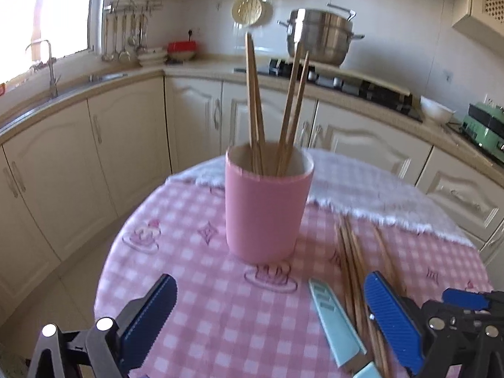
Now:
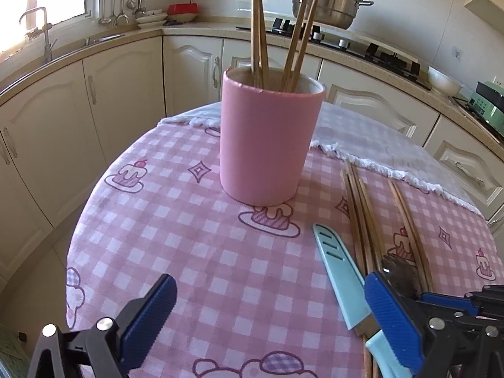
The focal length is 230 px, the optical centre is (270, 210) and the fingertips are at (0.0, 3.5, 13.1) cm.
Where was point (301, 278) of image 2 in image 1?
[298, 326]
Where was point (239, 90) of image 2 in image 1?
[240, 178]
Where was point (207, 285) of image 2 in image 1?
[221, 334]
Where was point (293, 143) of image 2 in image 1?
[288, 217]
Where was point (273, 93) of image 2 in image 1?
[270, 181]
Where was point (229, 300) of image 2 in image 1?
[239, 346]
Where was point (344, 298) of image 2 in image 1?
[335, 341]
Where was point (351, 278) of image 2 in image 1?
[341, 325]
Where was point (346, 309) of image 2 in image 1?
[336, 351]
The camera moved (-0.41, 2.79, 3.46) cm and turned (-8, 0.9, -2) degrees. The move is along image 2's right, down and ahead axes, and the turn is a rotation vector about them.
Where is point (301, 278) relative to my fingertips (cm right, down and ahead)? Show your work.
In image 1: (298, 326)
Lens distortion: too large to triangulate
Depth by eye ≈ 17.1 cm
Right of the camera ≈ 2.4 cm
Down from the camera ≈ 5.3 cm
Offset = (right, down, depth) − fingertips = (2.4, 5.3, 17.1) − (0.0, 3.5, 13.1) = (2.4, 1.8, 4.0) cm
Between the fingers? no
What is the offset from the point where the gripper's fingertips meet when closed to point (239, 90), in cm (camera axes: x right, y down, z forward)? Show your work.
In image 1: (240, 178)
Lens distortion: too large to triangulate
Depth by eye ≈ 13.8 cm
Right of the camera ≈ -2.1 cm
Down from the camera ≈ -8.0 cm
Offset = (right, down, depth) − fingertips = (-2.1, -8.0, 13.8) − (0.0, 3.5, 13.1) = (-2.1, -11.5, 0.7) cm
Between the fingers? no
